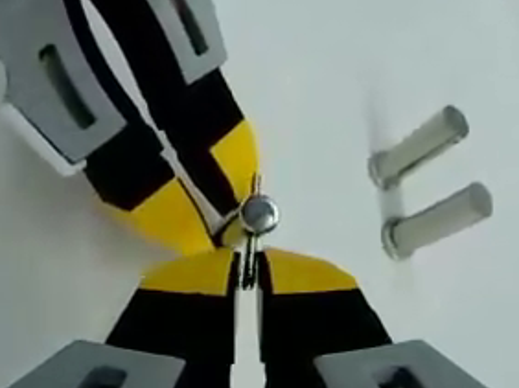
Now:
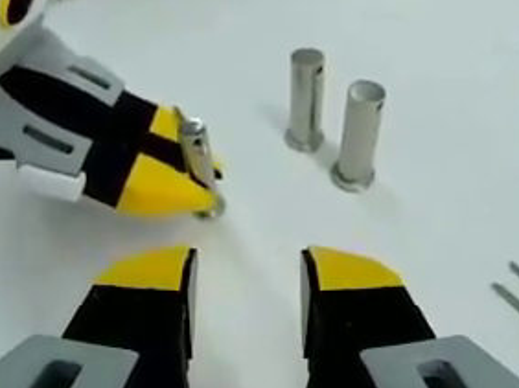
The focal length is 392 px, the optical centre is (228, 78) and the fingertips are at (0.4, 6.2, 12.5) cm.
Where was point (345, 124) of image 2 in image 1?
[438, 204]
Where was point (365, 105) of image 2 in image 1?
[467, 209]
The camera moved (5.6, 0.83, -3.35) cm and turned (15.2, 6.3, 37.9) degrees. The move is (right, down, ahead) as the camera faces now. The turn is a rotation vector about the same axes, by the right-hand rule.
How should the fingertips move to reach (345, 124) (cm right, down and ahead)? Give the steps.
Same point in image 1: (438, 204)
Lens distortion: too large to triangulate
Depth by eye ≈ 19.7 cm
Right of the camera ≈ 6.1 cm
Down from the camera ≈ 2.4 cm
Offset = (right, down, depth) - fingertips = (6.1, 2.4, 19.7) - (0.4, 6.2, 12.5) = (5.7, -3.8, 7.2) cm
Would closing now pinch that exact spot? no
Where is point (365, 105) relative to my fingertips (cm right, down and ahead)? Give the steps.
Same point in image 1: (467, 209)
Lens distortion: too large to triangulate
Depth by eye ≈ 18.2 cm
Right of the camera ≈ 6.7 cm
Down from the camera ≈ 1.3 cm
Offset = (right, down, depth) - fingertips = (6.7, 1.3, 18.2) - (0.4, 6.2, 12.5) = (6.3, -4.9, 5.7) cm
Would closing now pinch that exact spot? no
